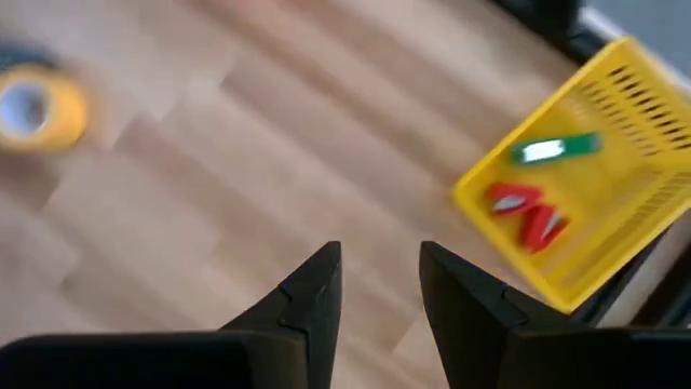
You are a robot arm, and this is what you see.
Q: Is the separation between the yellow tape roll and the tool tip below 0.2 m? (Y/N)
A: N
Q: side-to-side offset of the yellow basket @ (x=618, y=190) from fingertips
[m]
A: right: 0.201
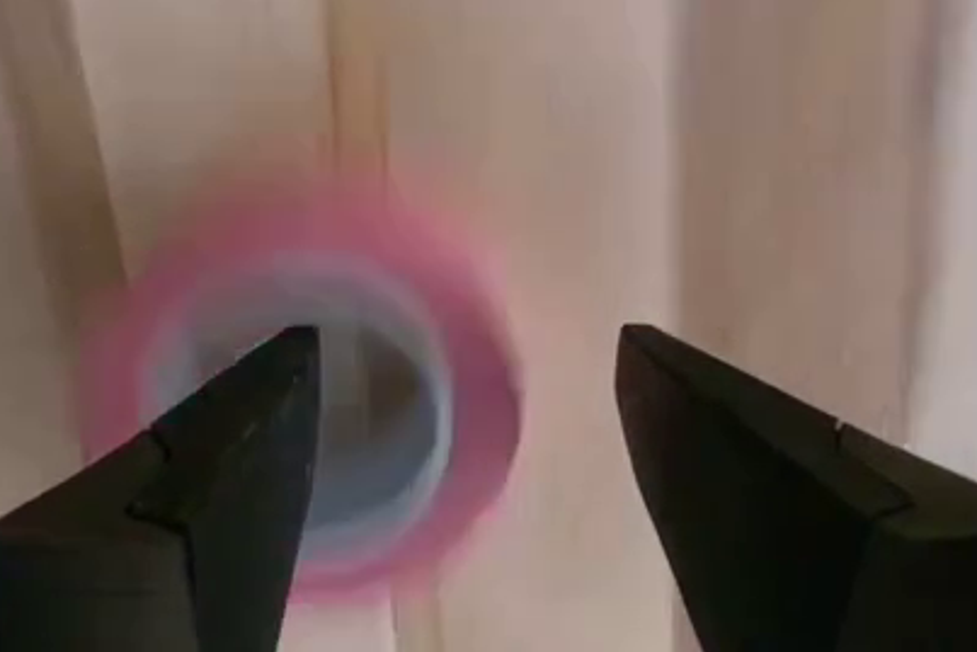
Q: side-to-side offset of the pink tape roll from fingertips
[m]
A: left: 0.021
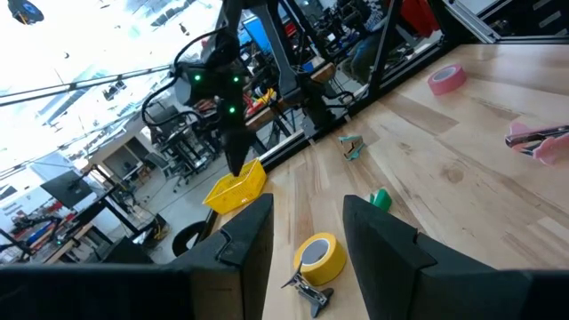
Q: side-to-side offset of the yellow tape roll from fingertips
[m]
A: right: 0.031
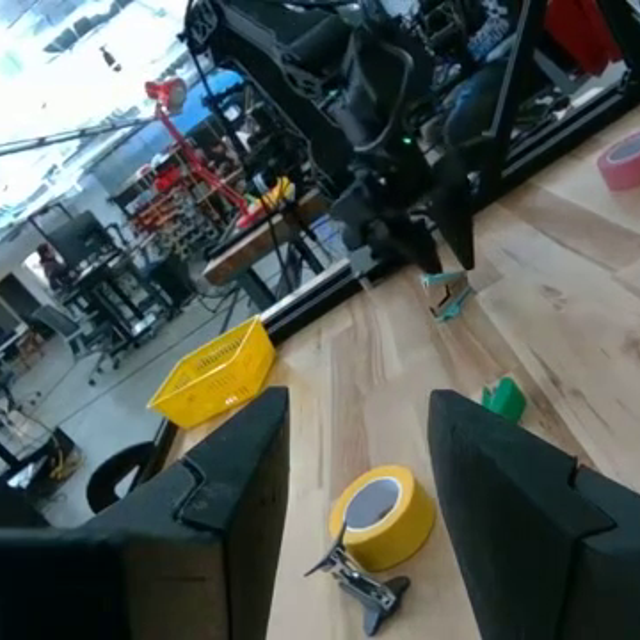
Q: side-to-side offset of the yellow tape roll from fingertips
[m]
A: right: 0.031
